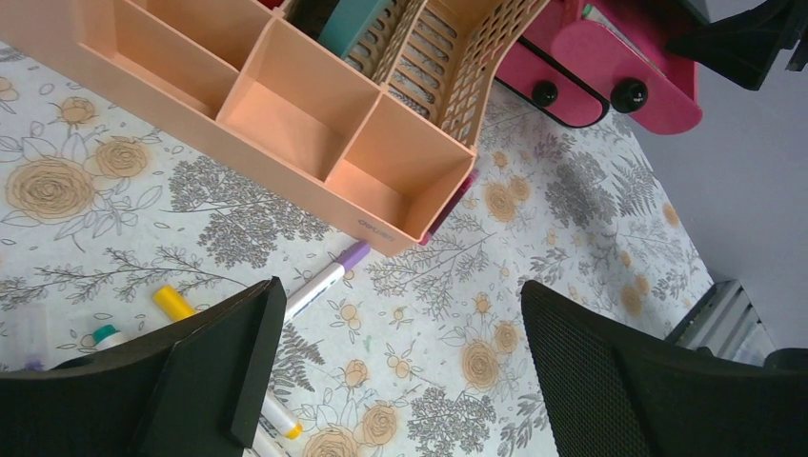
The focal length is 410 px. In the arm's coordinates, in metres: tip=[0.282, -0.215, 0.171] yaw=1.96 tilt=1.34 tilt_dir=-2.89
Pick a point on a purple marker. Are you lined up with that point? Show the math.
Purple marker: at (313, 289)
Spot straight below the gripper: (282, 345)
Error right in the picture ≈ 0.013 m
Error up in the picture ≈ 0.038 m
Picture right, in the arm's axes = (cos(yaw), sin(yaw)) = (cos(1.96), sin(1.96)) = (-0.379, 0.925)
Picture up, in the arm's axes = (-sin(yaw), cos(yaw)) = (-0.925, -0.379)
Move = error right × picture right + error up × picture up = 0.013 × (-0.379, 0.925) + 0.038 × (-0.925, -0.379) = (-0.040, -0.002) m
Goal = tip + move = (0.282, -0.215) + (-0.040, -0.002) = (0.242, -0.217) m
Distance to move = √((-0.040)² + (-0.002)²) = 0.040 m
Lined up (within 0.02 m)? 0.040 ≥ 0.02, so no
